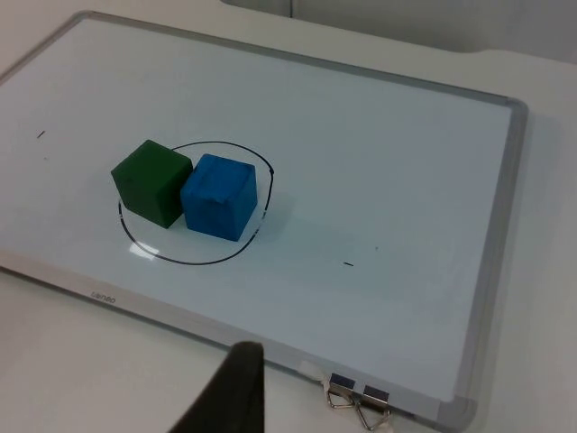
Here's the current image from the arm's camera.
**What distance separates the spot at pixel x=143, y=348 from the camera?**
approx. 0.423 meters

**Distance to the spot at pixel x=322, y=137 exceeds distance to the spot at pixel x=506, y=260 by how much?**
approx. 0.100 meters

**From the viewpoint of this shot, is the spot at pixel x=318, y=41 under 1 meter away?**
yes

**Find the distance between the spot at pixel x=418, y=188 and the camera.**
approx. 0.527 meters

**What's the camera's distance to the spot at pixel x=295, y=97?**
approx. 0.621 meters

